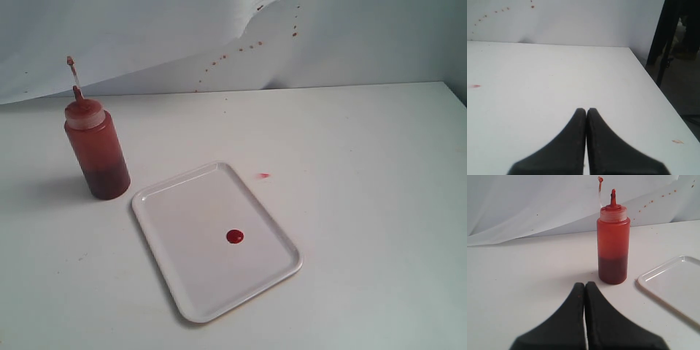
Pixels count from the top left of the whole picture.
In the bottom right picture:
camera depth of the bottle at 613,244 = 36.1 centimeters.
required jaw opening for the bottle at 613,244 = 6.5 centimeters.
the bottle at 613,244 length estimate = 20.0 centimeters.
